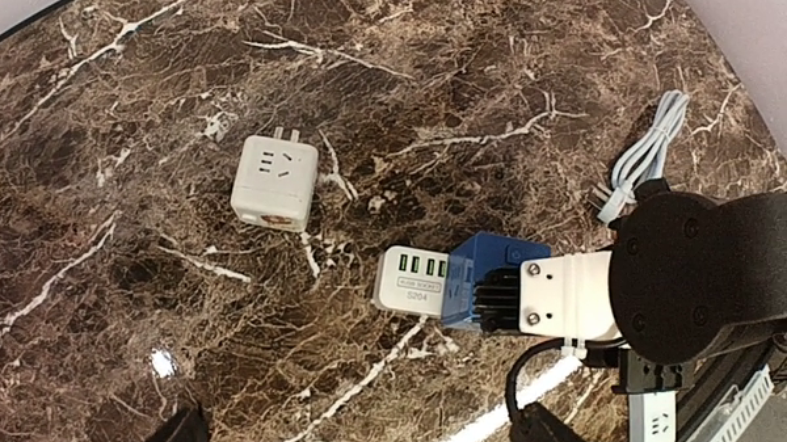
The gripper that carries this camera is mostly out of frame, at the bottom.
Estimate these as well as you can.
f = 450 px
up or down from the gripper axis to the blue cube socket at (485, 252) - down
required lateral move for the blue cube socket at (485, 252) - right
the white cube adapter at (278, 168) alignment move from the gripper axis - 6 cm to the left; 3 cm down
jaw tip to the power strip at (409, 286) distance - 25 cm
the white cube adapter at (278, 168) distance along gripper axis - 24 cm
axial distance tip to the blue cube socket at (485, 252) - 19 cm
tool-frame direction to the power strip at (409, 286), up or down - down
